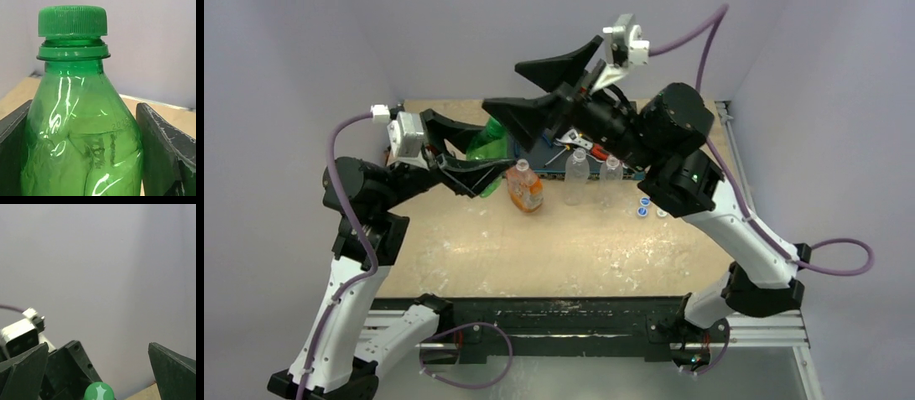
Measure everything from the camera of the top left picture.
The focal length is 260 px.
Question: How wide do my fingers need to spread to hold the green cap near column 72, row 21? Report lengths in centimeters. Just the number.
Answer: 1.3

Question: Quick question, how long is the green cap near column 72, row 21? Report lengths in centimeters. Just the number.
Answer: 2.9

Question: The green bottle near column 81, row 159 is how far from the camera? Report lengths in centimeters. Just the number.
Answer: 9.8

